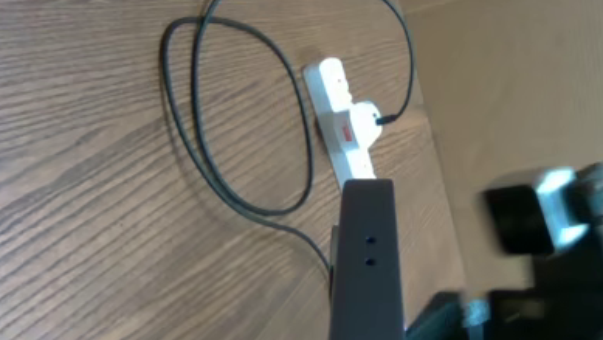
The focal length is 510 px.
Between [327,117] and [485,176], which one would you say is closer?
[327,117]

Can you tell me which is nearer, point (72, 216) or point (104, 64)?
point (72, 216)

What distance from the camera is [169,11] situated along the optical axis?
431mm

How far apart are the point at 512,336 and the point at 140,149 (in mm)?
282

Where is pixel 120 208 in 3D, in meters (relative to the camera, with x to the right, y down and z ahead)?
(-0.121, 0.027, 0.361)

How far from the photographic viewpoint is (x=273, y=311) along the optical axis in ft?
1.563

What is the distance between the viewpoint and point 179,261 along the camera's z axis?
0.394 metres

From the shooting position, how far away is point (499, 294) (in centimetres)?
27.3

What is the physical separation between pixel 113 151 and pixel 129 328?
0.120 m

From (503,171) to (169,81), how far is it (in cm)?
68.6

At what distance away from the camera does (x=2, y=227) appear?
29.7cm

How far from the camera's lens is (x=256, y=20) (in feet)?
1.740

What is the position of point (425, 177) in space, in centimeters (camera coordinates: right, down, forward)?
(22.2, 1.4, 88.2)

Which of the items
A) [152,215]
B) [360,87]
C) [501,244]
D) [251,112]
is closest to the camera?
[501,244]

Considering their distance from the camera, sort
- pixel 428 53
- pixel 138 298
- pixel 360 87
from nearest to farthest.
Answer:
pixel 138 298
pixel 360 87
pixel 428 53

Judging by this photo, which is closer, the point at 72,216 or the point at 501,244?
the point at 501,244

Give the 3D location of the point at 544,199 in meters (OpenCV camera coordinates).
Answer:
(0.119, 0.014, 0.232)

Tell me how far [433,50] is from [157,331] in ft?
2.362

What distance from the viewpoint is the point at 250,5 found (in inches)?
20.76

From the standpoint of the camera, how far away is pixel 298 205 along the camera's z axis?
53.9 cm

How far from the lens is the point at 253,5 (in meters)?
0.530

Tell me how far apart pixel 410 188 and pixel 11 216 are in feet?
2.013

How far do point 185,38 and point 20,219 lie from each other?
0.202 meters
